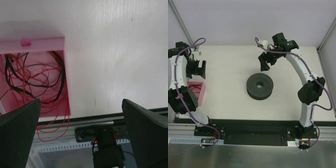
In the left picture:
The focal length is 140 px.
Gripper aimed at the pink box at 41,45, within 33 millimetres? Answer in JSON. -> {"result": false}
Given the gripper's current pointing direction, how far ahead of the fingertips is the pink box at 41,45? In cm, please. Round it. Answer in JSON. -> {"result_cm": 13}
